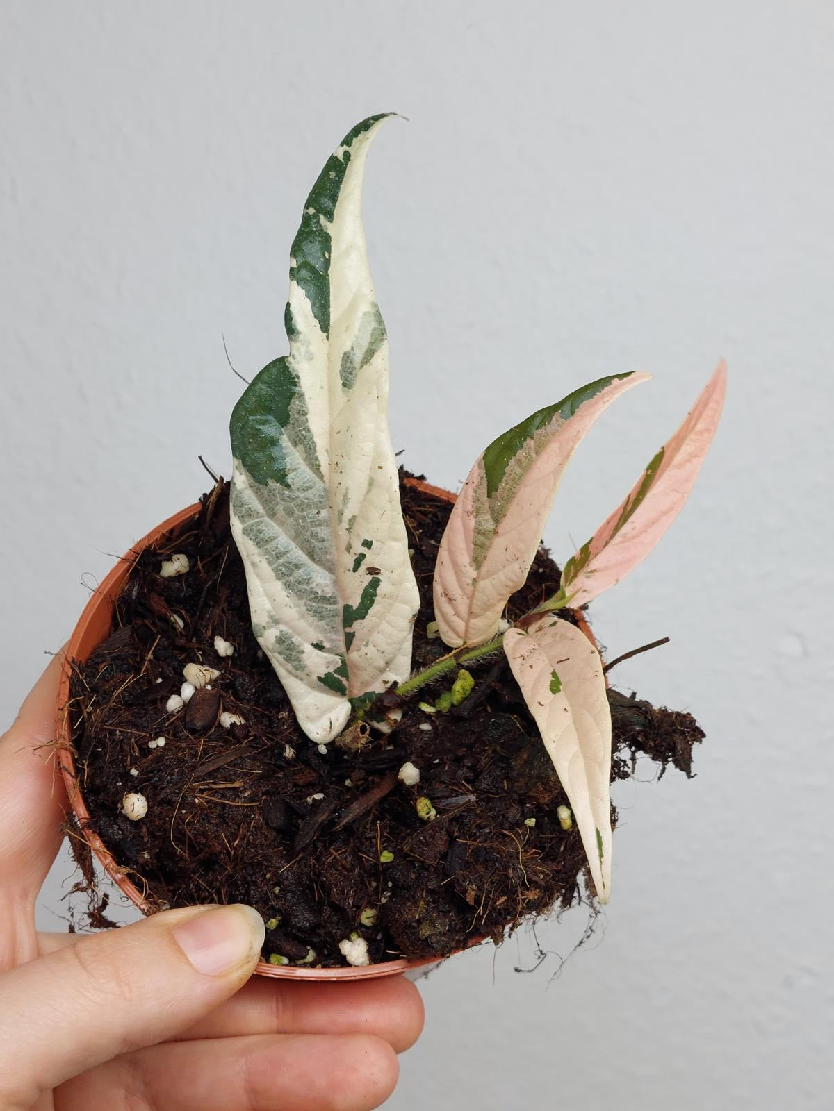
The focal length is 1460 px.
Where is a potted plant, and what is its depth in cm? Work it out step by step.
Pixel: (366, 655)
Edges: (306, 975), (379, 116)
Apparent size = √((379 − 306)² + (975 − 116)²) = 862 px
True size ≈ 18.2 cm
Depth = focal length × true size / apparent size = 1460 × 18.2 / 862 = 30.8 cm
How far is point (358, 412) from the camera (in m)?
0.28
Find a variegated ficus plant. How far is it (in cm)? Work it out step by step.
Pixel: (365, 544)
Edges: (292, 244), (609, 888)
Apparent size = √((609 − 292)² + (888 − 244)²) = 718 px
True size ≈ 14.2 cm
Depth = focal length × true size / apparent size = 1460 × 14.2 / 718 = 28.9 cm
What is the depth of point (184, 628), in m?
0.33
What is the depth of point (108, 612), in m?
0.33
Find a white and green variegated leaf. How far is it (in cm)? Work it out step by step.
Pixel: (325, 471)
Edges: (325, 738), (365, 120)
Apparent size = √((365 − 325)² + (738 − 120)²) = 619 px
True size ≈ 12.4 cm
Depth = focal length × true size / apparent size = 1460 × 12.4 / 619 = 29.2 cm
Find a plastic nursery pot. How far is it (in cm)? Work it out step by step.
Pixel: (83, 651)
Edges: (96, 594), (309, 975)
Apparent size = √((309 − 96)² + (975 − 594)²) = 436 px
True size ≈ 9.7 cm
Depth = focal length × true size / apparent size = 1460 × 9.7 / 436 = 32.5 cm
